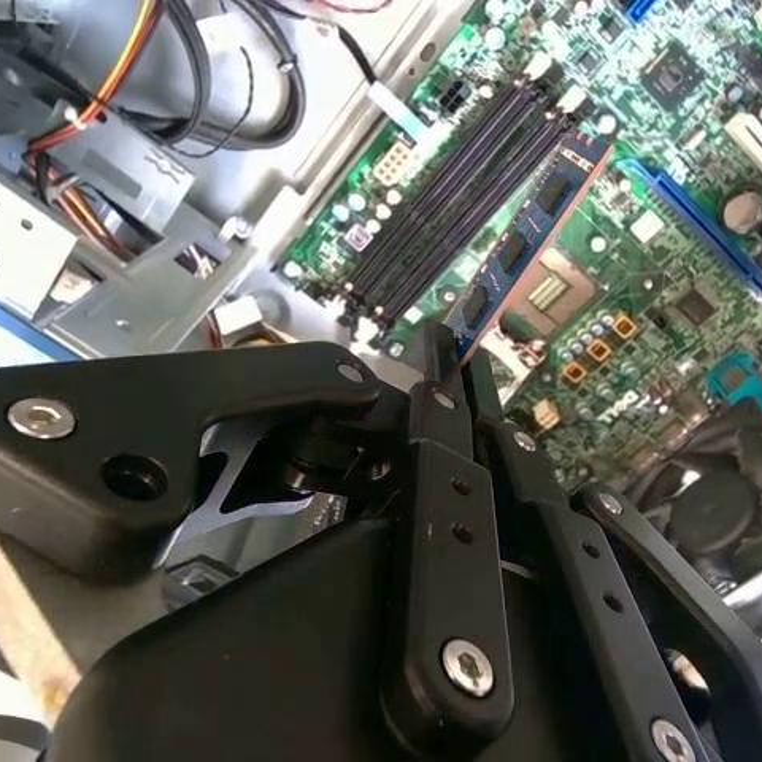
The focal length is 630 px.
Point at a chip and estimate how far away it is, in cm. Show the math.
Pixel: (670, 78)
Edge pixels: (655, 59), (691, 95)
Size in pixels = √((691 - 655)² + (95 - 59)²) = 51 px
Actual size ≈ 2.4 cm
Depth = focal length × actual size / size in pixels = 630 × 2.4 / 51 = 29.6 cm
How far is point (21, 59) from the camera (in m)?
0.256
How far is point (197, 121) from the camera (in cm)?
28.9
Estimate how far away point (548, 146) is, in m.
0.299
